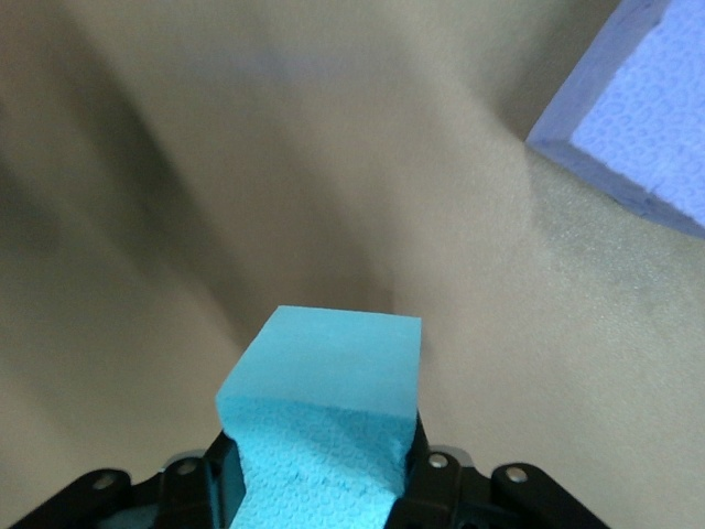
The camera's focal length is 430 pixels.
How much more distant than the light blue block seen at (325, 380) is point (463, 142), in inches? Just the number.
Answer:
1.7
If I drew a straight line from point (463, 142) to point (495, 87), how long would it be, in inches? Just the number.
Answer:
0.9
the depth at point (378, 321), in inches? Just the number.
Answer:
6.4
